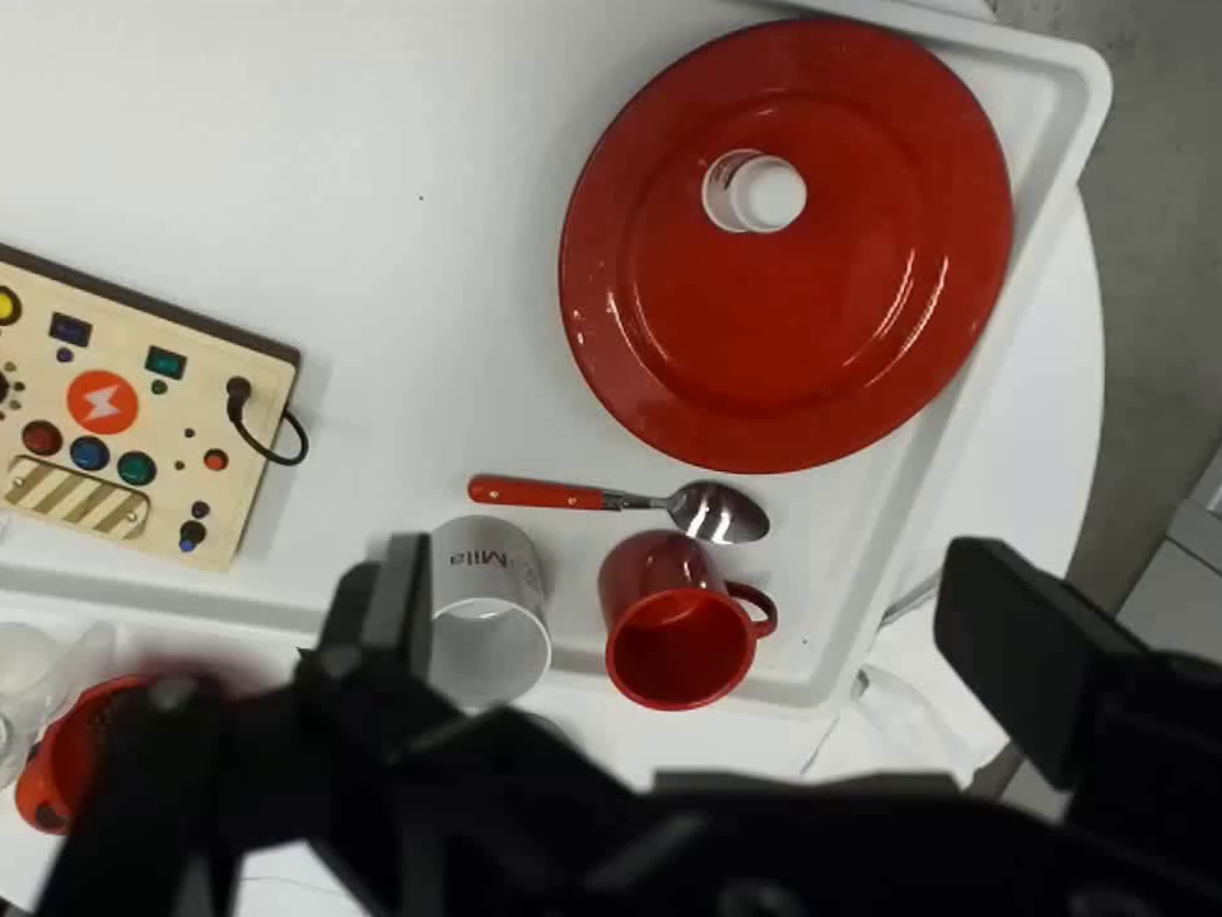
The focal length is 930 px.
Prompt: Which sits further from the lens, the red cup or the wooden button box?
Response: The red cup.

Prompt: Please estimate how far the spoon at (540, 496) lies from the small white bottle at (764, 195). Answer in centimetres.
Response: Roughly 23.0 cm.

Prompt: Identify whichever of the small white bottle and the spoon lies farther from the camera.
Response: The spoon.

Prompt: How wide do my fingers need to spread to hold the small white bottle, in centimetres?
Response: Roughly 4.1 cm.

Prompt: Could you tell me the width of the red plate, in centimetres?
Response: Roughly 25.9 cm.

